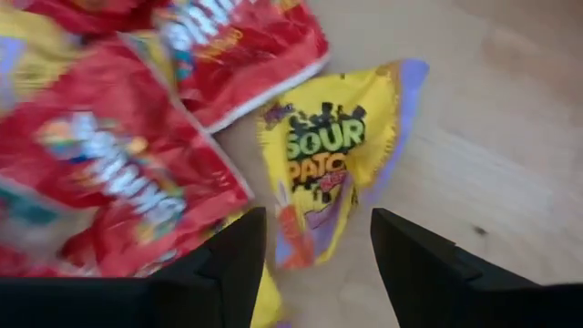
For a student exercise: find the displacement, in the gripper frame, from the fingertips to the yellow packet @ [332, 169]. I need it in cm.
0.5 right, 1.3 up, 1.5 forward
